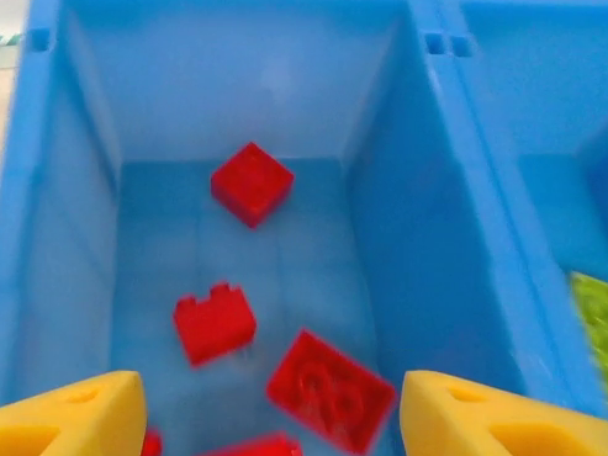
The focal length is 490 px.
> Compare the depth of the surface at (90,100) and the surface at (37,116). Which is farther?
surface at (90,100)
> What's the depth of the surface at (484,358) in this frame? I need it in m. Roughly is fine. Just the number.
0.15
> How far away does the surface at (571,114) sit from the point where this was shot? I need it in m. Roughly is fine. Just the number.
0.27
> Say which is nearer to the lens: the surface at (96,20) or the surface at (313,356).
surface at (96,20)
> Quick check: how far is the surface at (484,358) from the surface at (313,356)? I need it in m. Roughly is fine. Just the number.
0.08
> Distance, the surface at (90,100) to the surface at (571,114)? I need it in m. Roughly is fine. Just the number.
0.25
